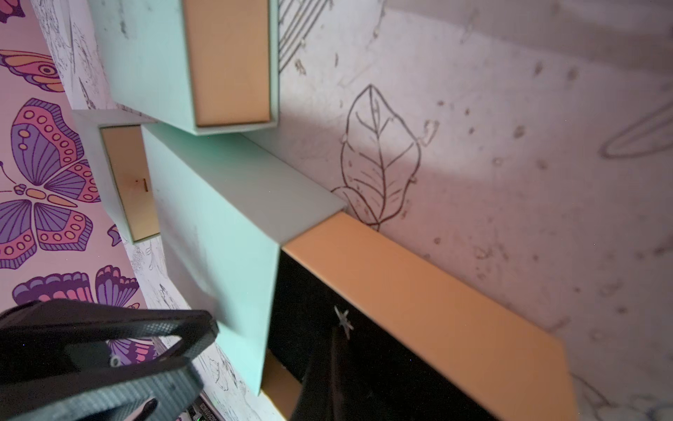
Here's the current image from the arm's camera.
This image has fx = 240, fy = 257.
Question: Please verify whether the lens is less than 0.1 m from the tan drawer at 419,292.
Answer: yep

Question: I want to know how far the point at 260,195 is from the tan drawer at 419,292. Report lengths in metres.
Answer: 0.058 m

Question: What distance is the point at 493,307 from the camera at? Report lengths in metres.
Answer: 0.065 m

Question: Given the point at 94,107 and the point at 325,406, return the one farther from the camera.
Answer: the point at 94,107

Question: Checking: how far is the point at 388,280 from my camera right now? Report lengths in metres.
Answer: 0.065 m

